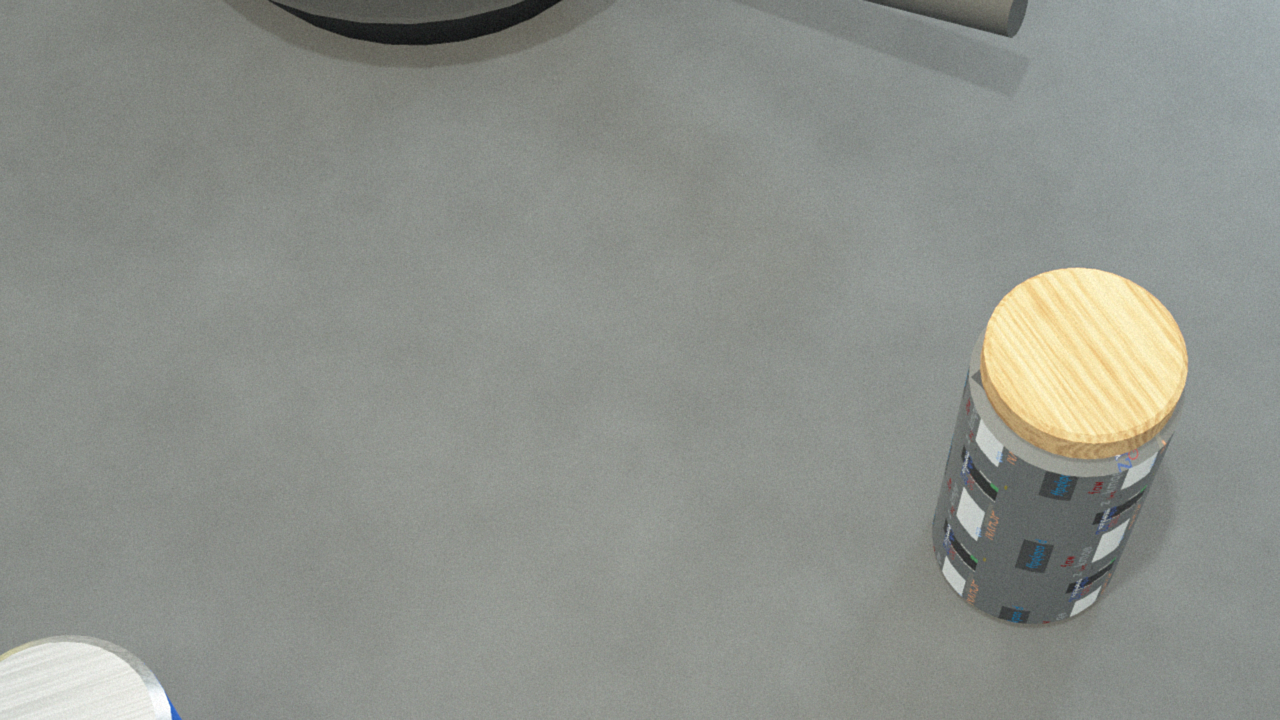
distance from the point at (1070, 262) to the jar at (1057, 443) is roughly 21.6 cm
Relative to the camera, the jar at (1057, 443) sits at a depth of 66.2 cm.
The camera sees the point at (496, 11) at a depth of 88.0 cm.
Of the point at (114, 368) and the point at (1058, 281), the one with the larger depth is the point at (114, 368).
